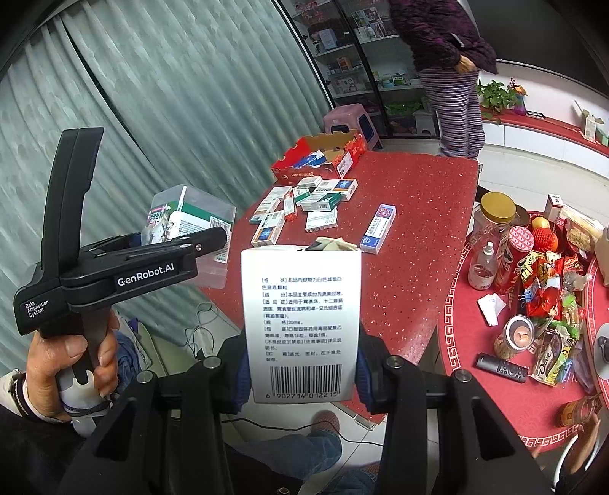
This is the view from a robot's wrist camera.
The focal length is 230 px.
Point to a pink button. I can't tell, because I don't see any pink button.
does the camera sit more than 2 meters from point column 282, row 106 No.
